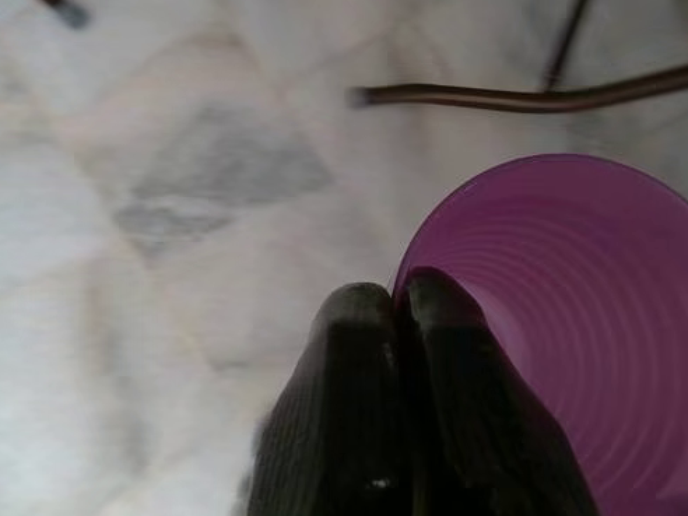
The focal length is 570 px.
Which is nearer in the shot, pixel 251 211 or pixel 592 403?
pixel 592 403

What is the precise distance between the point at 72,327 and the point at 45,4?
450mm

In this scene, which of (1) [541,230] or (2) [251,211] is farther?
(2) [251,211]

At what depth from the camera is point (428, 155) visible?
0.760 m

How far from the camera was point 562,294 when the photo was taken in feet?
0.464

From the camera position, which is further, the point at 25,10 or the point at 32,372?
the point at 25,10

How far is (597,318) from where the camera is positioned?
0.137 metres

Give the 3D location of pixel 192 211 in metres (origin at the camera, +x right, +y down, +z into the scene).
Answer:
(-0.185, -0.056, 0.694)

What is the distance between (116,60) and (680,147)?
77.8 cm

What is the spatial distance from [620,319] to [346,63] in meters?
0.708

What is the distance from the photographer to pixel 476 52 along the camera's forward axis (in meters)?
0.793

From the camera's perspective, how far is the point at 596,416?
133mm

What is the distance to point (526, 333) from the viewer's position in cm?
15.2

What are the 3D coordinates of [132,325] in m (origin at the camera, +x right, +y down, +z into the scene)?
(-0.249, 0.079, 0.669)

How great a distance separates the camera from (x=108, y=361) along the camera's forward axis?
662 millimetres

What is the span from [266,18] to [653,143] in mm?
563

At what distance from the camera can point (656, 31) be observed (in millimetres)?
801
